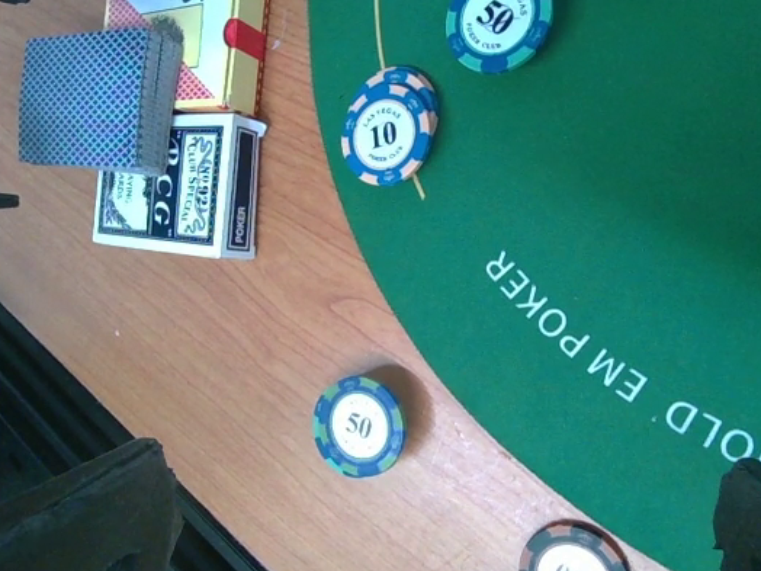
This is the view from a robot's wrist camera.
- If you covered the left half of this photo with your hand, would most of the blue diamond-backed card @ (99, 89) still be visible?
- no
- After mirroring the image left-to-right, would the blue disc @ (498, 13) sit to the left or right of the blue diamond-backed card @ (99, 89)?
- left
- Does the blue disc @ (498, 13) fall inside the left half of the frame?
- no
